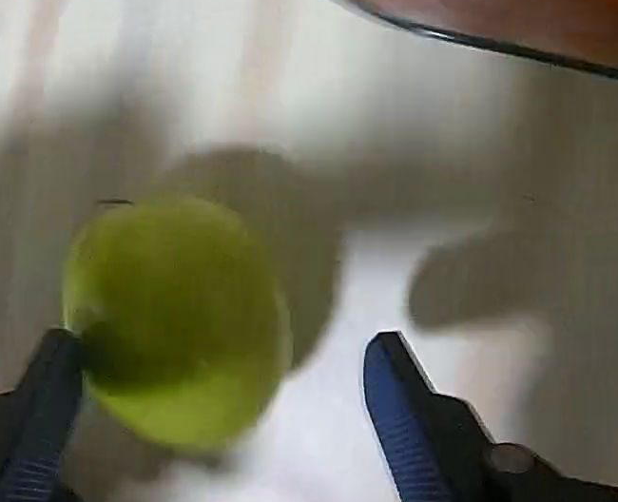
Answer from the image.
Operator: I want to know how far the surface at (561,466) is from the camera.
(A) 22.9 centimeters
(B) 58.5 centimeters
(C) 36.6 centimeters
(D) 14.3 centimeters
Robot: D
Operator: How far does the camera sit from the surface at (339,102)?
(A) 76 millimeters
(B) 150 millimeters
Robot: B
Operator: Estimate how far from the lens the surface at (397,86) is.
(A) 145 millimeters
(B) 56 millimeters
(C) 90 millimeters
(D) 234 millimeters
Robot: A
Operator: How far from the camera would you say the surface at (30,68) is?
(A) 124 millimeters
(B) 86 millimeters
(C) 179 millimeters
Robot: C
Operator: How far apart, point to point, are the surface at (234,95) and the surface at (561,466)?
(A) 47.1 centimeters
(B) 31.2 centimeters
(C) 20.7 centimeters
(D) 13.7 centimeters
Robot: D
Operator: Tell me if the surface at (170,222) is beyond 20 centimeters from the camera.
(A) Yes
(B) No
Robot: B
